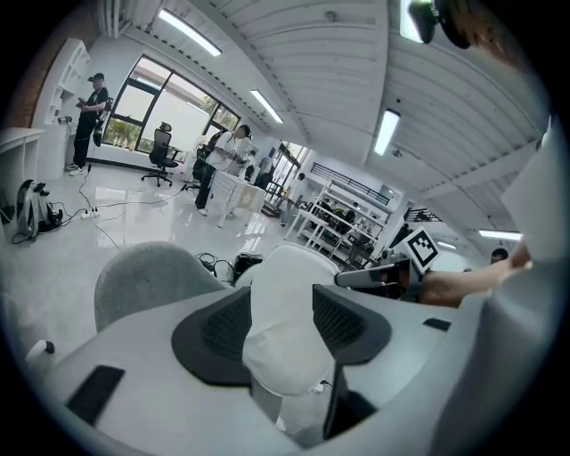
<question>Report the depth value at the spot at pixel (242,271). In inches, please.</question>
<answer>46.6 inches.</answer>
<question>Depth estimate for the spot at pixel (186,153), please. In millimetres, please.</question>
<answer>3083 millimetres.</answer>
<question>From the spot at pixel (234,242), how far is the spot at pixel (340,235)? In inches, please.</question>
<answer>105.0 inches.</answer>
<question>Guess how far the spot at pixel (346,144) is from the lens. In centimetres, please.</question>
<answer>302.9 centimetres.</answer>
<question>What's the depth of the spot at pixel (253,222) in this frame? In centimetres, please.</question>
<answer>296.2 centimetres.</answer>
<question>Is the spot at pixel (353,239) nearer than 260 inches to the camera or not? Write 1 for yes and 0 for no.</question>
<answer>1</answer>
